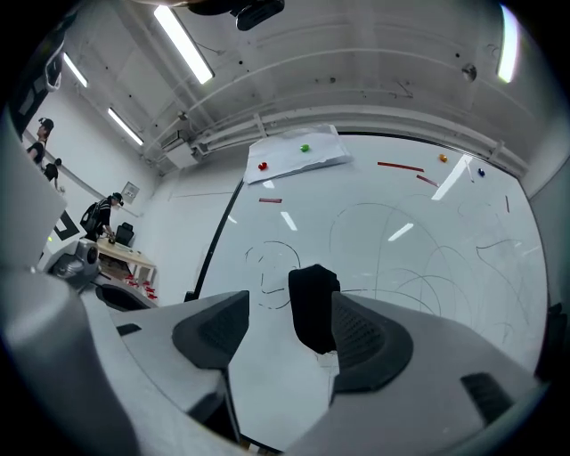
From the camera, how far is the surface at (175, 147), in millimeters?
It's about 2031 mm away.

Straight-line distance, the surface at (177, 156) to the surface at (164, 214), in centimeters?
Roughly 127.2 cm in a straight line.

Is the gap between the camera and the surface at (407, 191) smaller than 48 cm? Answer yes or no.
Yes

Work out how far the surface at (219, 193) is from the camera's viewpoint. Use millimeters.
Maybe 1838 mm.

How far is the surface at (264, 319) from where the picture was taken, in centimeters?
The camera is 21.6 cm from the surface at (264, 319).

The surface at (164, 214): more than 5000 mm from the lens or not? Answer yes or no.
No

